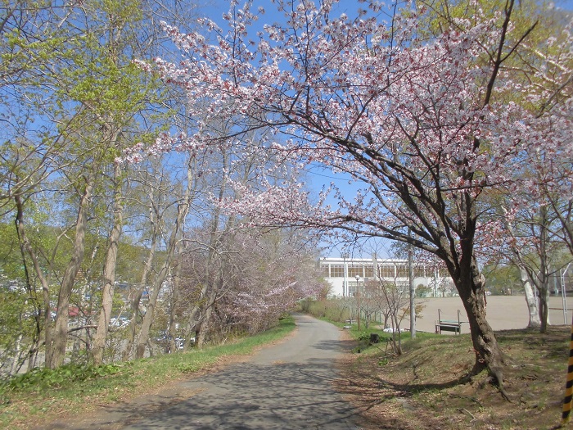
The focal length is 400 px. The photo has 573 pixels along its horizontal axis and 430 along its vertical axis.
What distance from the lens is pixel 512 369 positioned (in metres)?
6.41

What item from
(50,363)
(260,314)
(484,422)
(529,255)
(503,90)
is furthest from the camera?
(260,314)

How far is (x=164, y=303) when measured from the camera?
67.4 ft

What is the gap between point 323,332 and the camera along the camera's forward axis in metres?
24.6

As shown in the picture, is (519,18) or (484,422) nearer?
(484,422)

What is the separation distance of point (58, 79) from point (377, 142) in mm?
6234

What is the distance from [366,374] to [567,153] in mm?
7378

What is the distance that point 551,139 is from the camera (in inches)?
194

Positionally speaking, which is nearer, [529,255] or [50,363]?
[50,363]

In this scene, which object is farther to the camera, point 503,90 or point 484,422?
point 503,90

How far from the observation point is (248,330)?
24172 mm

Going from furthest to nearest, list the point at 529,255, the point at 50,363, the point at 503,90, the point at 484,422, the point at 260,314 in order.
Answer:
1. the point at 260,314
2. the point at 529,255
3. the point at 50,363
4. the point at 503,90
5. the point at 484,422

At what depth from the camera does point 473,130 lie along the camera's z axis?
5754mm

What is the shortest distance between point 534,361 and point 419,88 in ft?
16.2

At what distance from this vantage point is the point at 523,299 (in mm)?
39531

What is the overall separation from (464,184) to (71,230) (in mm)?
15752

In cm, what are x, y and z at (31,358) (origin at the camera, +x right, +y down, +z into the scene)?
(-762, 428, 1210)

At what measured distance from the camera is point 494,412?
17.7ft

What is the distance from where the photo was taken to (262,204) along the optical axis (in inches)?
337

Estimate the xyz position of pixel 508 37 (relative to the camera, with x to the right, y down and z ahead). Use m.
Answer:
(3.84, -3.07, 7.00)

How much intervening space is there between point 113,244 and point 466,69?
10796mm

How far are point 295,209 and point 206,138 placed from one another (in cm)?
277

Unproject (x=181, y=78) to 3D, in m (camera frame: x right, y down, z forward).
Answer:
(-1.48, -1.92, 5.69)
